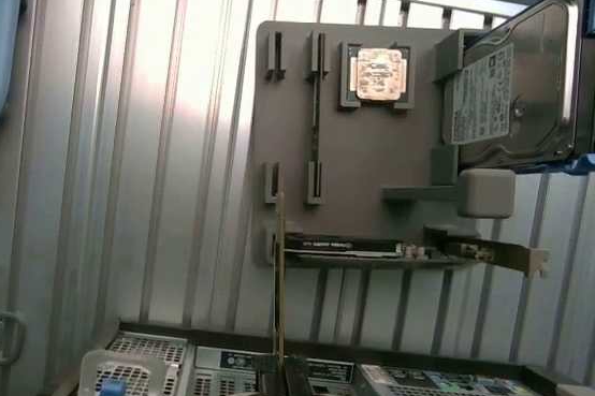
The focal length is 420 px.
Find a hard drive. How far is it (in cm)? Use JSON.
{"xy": [514, 112], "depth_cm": 28.1}
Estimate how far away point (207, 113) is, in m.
0.377
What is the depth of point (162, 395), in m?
0.256
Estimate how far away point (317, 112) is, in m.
0.363
